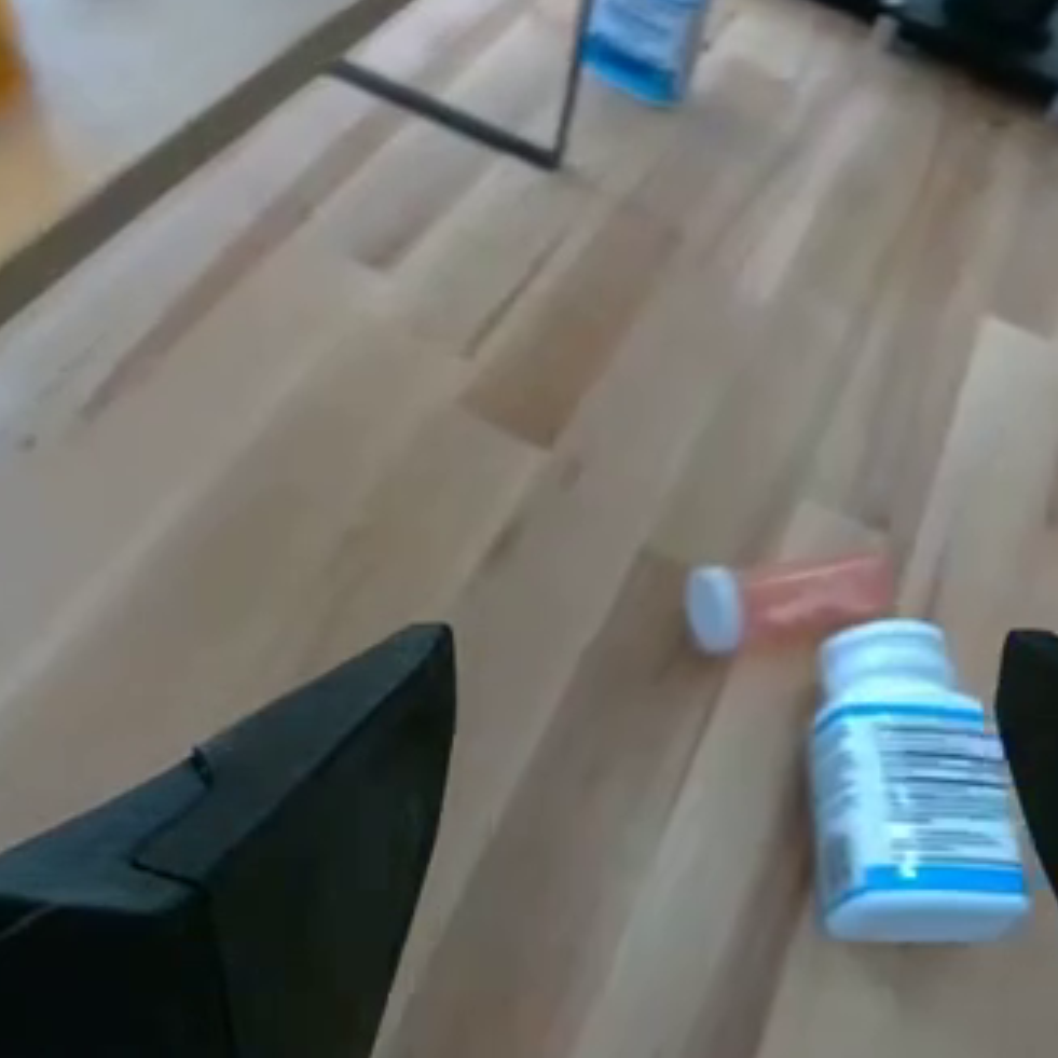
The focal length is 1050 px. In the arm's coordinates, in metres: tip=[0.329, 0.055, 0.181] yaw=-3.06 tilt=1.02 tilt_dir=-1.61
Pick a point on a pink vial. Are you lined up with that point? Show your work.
Pink vial: at (794, 600)
Spot straight below the gripper: (542, 1043)
Gap right in the image ≈ 0.073 m
Gap up in the image ≈ 0.132 m
Image right, in the arm's axes = (cos(yaw), sin(yaw)) = (cos(-3.06), sin(-3.06)) = (-0.997, -0.082)
Image up, in the arm's axes = (-sin(yaw), cos(yaw)) = (0.082, -0.997)
Move = gap right * image right + gap up * image up = 0.073 * (-0.997, -0.082) + 0.132 * (0.082, -0.997) = (-0.062, -0.138) m
New position = tip + move = (0.329, 0.055) + (-0.062, -0.138) = (0.267, -0.083) m
Distance to move = sqrt((-0.062)^2 + (-0.138)^2) = 0.151 m
Lined up (within 0.02 m)? 0.151 >= 0.02, so no
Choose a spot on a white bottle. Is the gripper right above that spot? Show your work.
White bottle: at (910, 758)
Spot straight below the gripper: (542, 1043)
Gap right in the image ≈ 0.093 m
Gap up in the image ≈ 0.067 m
Image right, in the arm's axes = (cos(yaw), sin(yaw)) = (cos(-3.06), sin(-3.06)) = (-0.997, -0.082)
Image up, in the arm's axes = (-sin(yaw), cos(yaw)) = (0.082, -0.997)
Move = gap right * image right + gap up * image up = 0.093 * (-0.997, -0.082) + 0.067 * (0.082, -0.997) = (-0.087, -0.074) m
New position = tip + move = (0.329, 0.055) + (-0.087, -0.074) = (0.242, -0.019) m
Distance to move = sqrt((-0.087)^2 + (-0.074)^2) = 0.114 m
Lined up (within 0.02 m)? 0.114 >= 0.02, so no
